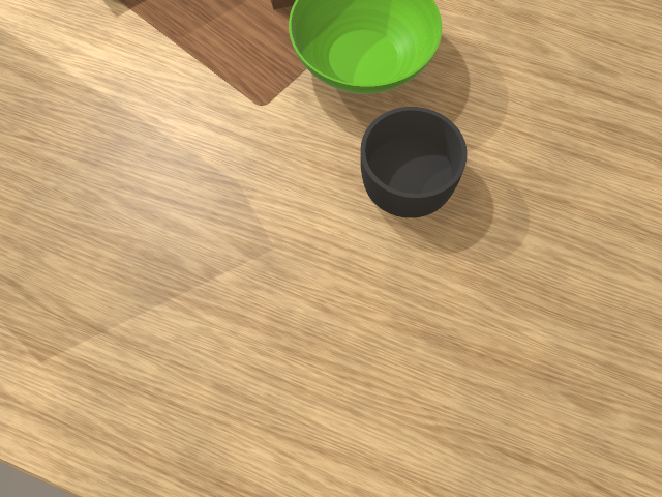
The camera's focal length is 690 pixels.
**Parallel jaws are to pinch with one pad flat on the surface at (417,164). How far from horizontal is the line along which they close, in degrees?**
Approx. 90 degrees

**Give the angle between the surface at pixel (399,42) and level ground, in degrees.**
Approx. 37 degrees

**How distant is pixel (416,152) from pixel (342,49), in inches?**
Approx. 5 in

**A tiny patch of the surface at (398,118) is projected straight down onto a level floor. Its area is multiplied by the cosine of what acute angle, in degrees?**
Approx. 88 degrees

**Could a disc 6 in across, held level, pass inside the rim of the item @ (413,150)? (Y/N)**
N

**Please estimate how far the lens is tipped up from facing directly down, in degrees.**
Approx. 24 degrees

